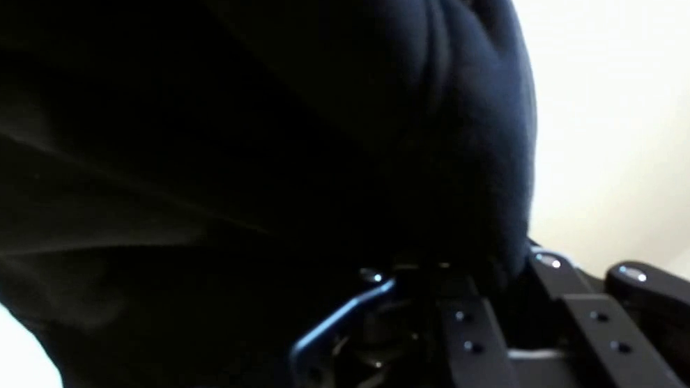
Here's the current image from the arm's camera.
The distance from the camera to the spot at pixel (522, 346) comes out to 13 centimeters.
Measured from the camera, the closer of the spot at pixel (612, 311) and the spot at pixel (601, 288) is the spot at pixel (612, 311).
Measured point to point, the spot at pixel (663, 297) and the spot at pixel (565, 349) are 3 centimeters apart.
